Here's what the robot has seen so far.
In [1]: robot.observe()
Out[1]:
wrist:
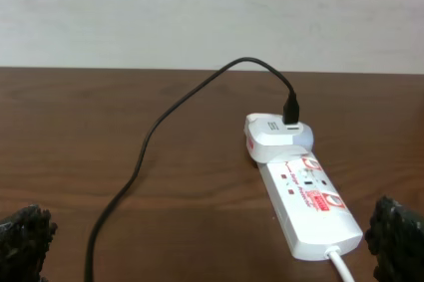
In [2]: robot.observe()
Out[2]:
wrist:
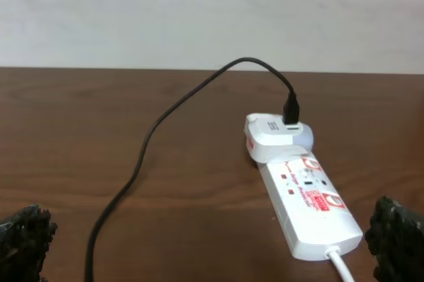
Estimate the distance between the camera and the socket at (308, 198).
30.2 centimetres.
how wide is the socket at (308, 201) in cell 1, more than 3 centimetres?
Yes.
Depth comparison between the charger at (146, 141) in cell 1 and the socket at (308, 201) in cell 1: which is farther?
The charger.
